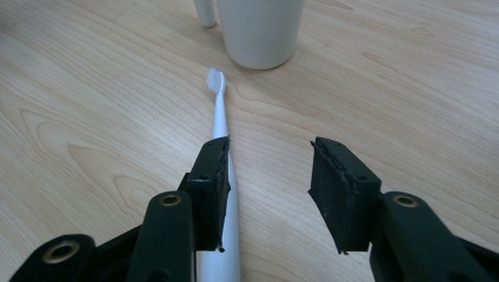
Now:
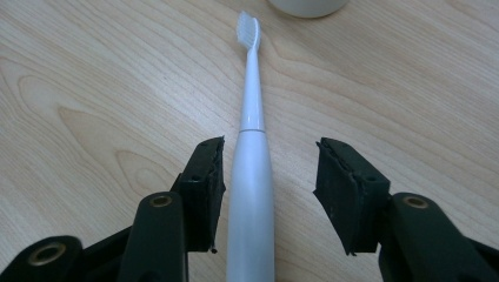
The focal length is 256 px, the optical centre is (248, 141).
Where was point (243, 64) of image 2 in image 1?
[213, 104]
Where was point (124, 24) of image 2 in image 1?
[123, 80]
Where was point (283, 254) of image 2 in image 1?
[248, 249]
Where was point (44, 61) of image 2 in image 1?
[59, 111]
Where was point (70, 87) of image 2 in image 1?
[78, 129]
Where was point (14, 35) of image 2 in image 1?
[37, 94]
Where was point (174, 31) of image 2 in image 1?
[162, 84]
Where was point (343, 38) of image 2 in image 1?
[288, 82]
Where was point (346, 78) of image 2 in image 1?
[292, 111]
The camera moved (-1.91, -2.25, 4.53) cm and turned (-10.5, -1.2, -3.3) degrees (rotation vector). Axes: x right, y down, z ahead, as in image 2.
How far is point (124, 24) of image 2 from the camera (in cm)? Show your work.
In image 1: (123, 80)
Lens distortion: small
Corrected for the turn = (123, 80) rotated by (10.5, 1.2, 3.3) degrees = (127, 21)
Disparity in x = 127 − 124 = 3 px, too small to triangulate
Estimated depth ≈ 19.2 cm
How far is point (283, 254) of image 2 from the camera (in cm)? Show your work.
In image 1: (248, 249)
Lens distortion: small
Corrected for the turn = (248, 249) rotated by (10.5, 1.2, 3.3) degrees = (249, 197)
Disparity in y = 197 − 254 = -57 px
Pixels from centre = 197 − 141 = 56 px
Depth = (focal length × move down − pixels from centre × move ahead) ÷ disparity = (256 × (-2.25) − 56 × 4.53) ÷ (-57) = (-576 − 253.68) ÷ (-57) = -829.68 ÷ (-57) = 14.6 cm
